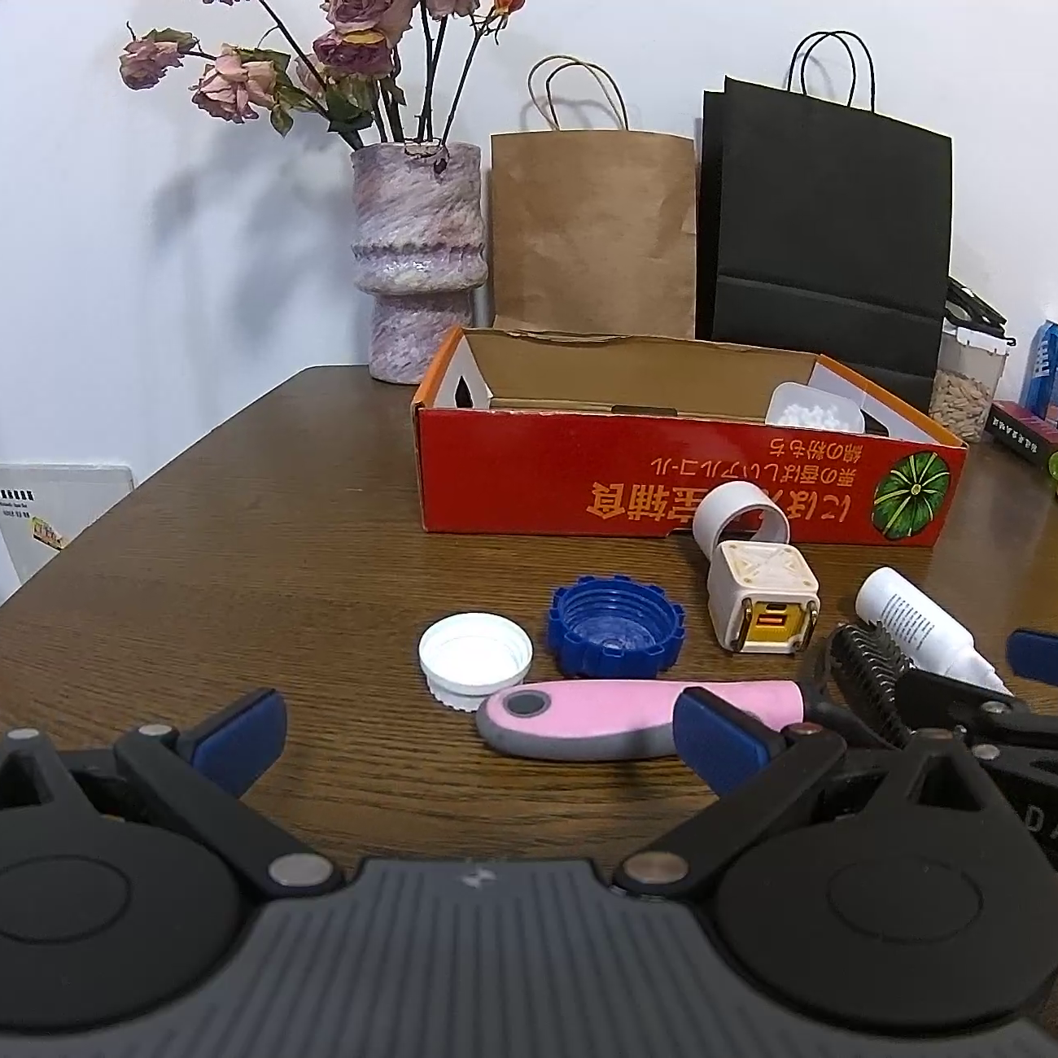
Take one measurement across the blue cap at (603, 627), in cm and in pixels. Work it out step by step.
Physical size ≈ 5.4 cm
Opposite edges: (546, 627), (684, 627)
Apparent size = 684 - 546 = 138 px
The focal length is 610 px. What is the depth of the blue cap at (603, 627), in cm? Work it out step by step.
Depth = focal length * physical size / apparent size = 610 * 5.4 / 138 = 23.9 cm
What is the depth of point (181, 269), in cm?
66.6
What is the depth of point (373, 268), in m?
0.523
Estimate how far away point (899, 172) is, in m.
0.398
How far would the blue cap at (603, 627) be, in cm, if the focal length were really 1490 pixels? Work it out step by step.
Depth = focal length * physical size / apparent size = 1490 * 5.4 / 138 = 58.3 cm
